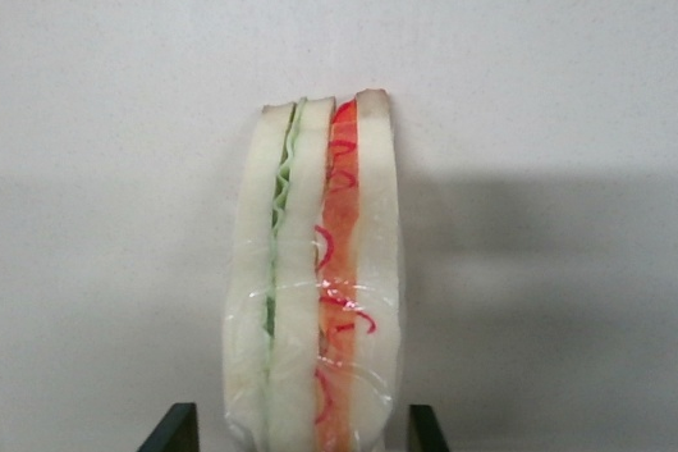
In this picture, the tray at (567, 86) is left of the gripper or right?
right
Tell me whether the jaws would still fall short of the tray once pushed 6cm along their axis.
nope
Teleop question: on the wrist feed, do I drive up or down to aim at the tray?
up
